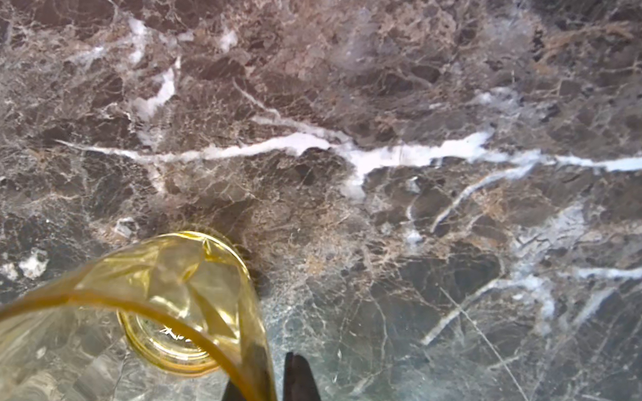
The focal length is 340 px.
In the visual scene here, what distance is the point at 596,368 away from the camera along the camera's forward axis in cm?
17.0

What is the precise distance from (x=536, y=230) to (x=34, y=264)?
9.31 inches

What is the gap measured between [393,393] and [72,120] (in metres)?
0.194

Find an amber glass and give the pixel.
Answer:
(101, 339)

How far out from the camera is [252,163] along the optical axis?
15.4 cm

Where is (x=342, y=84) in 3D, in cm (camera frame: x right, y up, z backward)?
(0.8, 4.8, -15.1)

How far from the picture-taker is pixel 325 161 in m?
0.155

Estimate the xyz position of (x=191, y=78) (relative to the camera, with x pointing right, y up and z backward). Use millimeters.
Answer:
(-60, 53, -148)

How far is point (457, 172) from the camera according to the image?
0.158m

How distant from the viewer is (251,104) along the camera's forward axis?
0.494 feet

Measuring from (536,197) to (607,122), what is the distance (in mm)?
39

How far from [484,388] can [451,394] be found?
0.014 m

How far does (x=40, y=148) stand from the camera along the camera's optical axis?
0.148m

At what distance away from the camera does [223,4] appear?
0.145 metres

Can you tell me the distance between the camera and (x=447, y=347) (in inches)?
6.56
